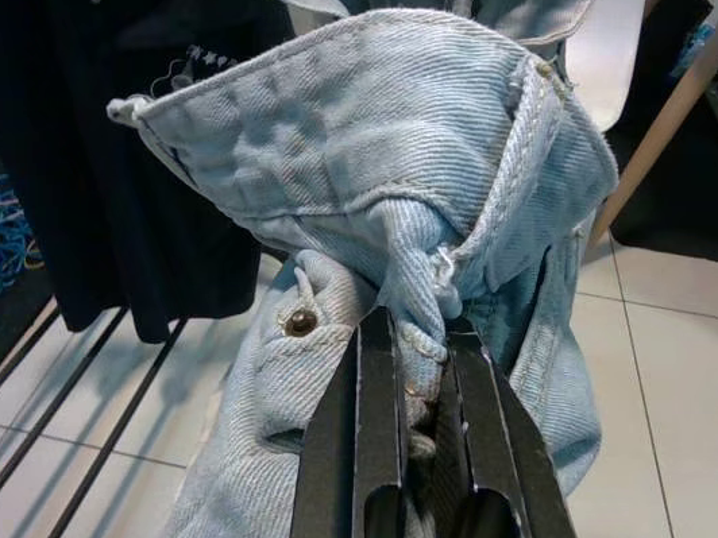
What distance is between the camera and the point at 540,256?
0.117m

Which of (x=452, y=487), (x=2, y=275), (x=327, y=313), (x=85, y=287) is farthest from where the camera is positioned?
(x=2, y=275)

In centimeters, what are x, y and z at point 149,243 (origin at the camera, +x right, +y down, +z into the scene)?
(-27.2, -3.4, 71.4)

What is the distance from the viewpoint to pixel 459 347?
0.086m

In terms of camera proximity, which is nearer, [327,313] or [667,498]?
[327,313]

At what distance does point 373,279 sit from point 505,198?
39 mm

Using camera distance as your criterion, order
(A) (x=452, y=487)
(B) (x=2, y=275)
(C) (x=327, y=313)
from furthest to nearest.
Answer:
(B) (x=2, y=275) → (C) (x=327, y=313) → (A) (x=452, y=487)

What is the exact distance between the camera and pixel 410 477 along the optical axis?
0.082 metres

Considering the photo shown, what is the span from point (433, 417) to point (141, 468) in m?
0.932

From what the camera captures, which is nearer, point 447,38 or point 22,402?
point 447,38

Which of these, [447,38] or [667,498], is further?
[667,498]

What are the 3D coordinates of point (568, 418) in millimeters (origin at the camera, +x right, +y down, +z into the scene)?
(46, 33, 120)

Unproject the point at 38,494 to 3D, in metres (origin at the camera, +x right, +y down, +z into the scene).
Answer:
(-0.486, 0.342, 0.852)

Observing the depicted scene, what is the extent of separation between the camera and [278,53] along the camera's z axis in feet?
0.388

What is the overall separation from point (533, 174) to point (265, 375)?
0.066 metres

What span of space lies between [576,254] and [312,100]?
0.075 metres

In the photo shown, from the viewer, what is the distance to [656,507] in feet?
2.981

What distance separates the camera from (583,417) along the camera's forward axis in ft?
0.403

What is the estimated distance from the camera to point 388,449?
71 mm

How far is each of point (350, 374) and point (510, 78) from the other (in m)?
0.056

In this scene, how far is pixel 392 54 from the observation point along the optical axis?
0.328ft

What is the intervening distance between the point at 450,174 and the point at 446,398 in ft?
0.117

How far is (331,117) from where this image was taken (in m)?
0.113
